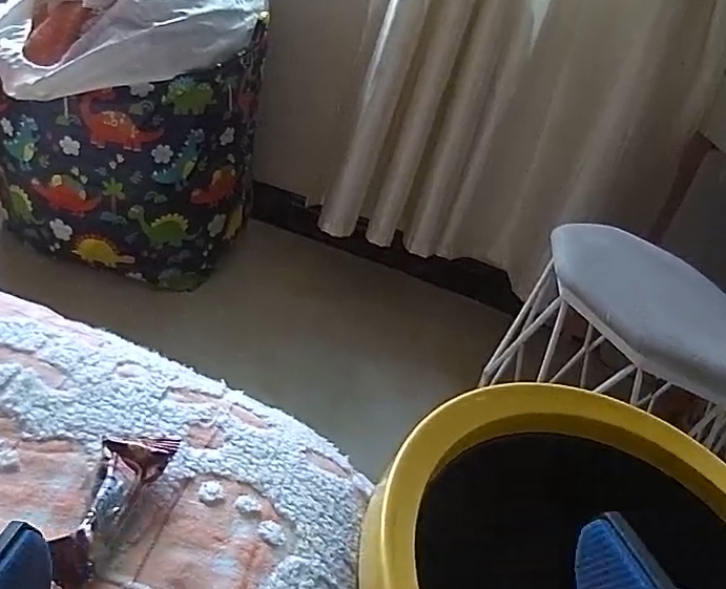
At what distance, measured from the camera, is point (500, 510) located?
351mm

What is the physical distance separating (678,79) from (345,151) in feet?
2.248

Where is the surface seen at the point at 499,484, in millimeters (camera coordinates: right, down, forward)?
(77, 103, 341)

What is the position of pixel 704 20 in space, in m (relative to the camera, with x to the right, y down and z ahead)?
(0.661, -0.536, 1.041)

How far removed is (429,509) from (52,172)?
1.001 metres

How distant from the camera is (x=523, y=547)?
37.1 centimetres

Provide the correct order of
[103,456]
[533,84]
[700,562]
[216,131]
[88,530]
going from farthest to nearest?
[533,84]
[216,131]
[700,562]
[103,456]
[88,530]

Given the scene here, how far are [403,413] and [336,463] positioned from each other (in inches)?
32.76

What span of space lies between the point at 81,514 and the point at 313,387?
35.79 inches

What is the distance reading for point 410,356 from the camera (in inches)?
50.43

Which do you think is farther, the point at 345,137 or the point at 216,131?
the point at 345,137

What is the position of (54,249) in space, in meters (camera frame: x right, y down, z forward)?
(-0.591, -0.097, 1.147)

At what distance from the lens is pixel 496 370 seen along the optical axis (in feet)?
3.149

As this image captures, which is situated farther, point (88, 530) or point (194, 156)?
point (194, 156)

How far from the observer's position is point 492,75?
1174 millimetres

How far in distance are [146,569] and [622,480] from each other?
28.1 cm

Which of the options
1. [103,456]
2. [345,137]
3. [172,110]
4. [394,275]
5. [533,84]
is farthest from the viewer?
[394,275]

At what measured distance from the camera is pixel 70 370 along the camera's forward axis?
283 mm

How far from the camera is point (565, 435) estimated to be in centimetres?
35.4

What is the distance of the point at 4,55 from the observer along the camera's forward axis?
2.913 ft

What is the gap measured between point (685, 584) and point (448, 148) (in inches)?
39.88

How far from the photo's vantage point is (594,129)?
1181 mm

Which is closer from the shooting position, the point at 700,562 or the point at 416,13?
the point at 700,562
